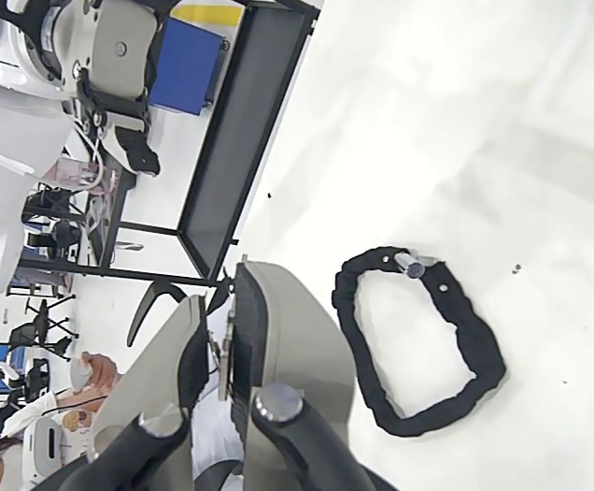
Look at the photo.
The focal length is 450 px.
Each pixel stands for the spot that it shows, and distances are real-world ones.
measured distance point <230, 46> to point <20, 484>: 2431 mm
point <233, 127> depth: 1444 mm
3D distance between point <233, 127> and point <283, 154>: 730 mm
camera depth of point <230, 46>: 2604 mm
